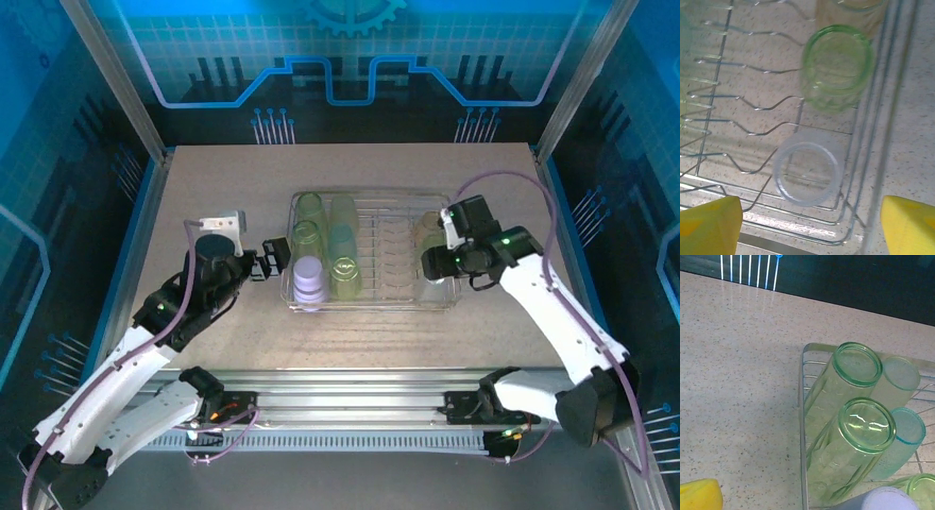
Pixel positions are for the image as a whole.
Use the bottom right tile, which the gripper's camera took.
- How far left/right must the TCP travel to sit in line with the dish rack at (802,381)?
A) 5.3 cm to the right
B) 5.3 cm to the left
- B
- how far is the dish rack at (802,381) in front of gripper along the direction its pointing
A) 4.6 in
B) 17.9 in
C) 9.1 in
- C
